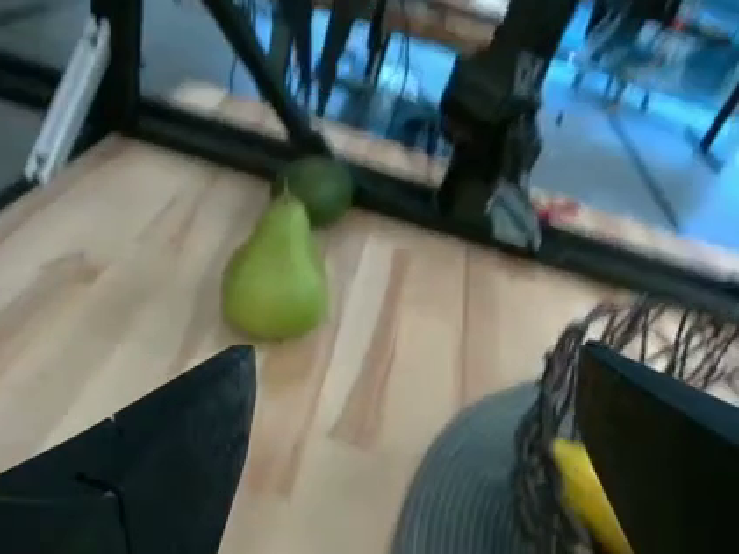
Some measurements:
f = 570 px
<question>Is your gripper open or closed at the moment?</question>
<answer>My gripper is open, with its two dark fingers spread apart.</answer>
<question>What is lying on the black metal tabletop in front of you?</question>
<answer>The tabletop isn't black metal; it's light-coloured wood, and a pear is among the things on it.</answer>
<question>depth of the lime seen at <320, 190>
(Unit: inches)</question>
<answer>19.8</answer>
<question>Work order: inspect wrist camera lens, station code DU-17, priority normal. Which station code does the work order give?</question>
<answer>DU-17</answer>
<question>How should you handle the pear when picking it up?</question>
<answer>Grip gently to avoid bruising it.</answer>
